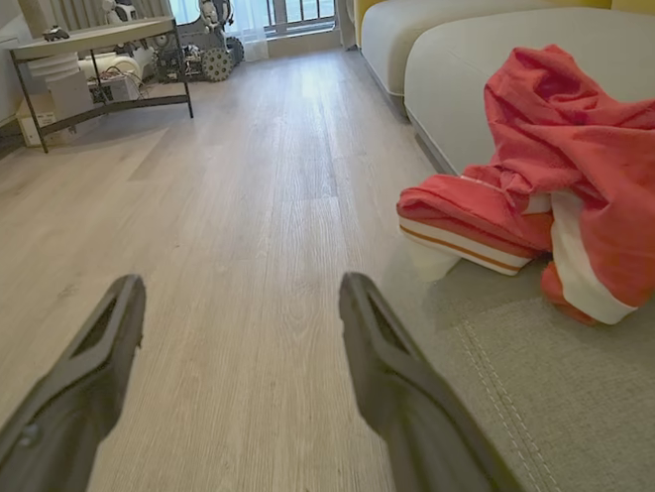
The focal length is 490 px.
Prompt: What's the depth to the small dark-framed table at <114, 34>? [mm] Tell me briefly.
Response: Depth: 1888mm.

Prompt: checking depth order, point <123, 264> or the clothing at <606, 180> nearer the camera? Tell me briefly.
Response: Going with the clothing at <606, 180>.

Prompt: Between point <482, 325> and point <562, 431>, what's closest to the camera? Tell me briefly.
Response: Point <562, 431> is closer to the camera.

